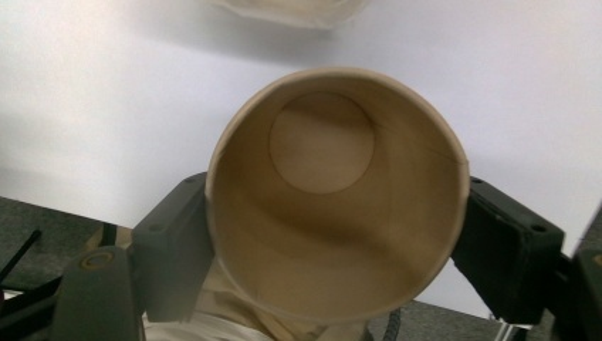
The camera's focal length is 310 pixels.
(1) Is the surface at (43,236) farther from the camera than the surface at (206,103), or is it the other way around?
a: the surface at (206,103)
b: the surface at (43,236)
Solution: b
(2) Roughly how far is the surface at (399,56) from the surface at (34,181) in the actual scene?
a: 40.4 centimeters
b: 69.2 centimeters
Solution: a
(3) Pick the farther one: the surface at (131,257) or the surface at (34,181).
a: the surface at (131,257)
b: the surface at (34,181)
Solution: b
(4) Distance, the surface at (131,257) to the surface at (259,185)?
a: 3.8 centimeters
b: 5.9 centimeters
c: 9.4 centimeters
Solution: b
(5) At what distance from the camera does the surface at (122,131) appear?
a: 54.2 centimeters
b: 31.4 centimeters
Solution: b
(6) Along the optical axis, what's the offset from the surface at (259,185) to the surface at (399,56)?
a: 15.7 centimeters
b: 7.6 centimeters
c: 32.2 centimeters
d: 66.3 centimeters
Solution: a
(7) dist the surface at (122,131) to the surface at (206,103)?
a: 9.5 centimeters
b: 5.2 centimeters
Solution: a
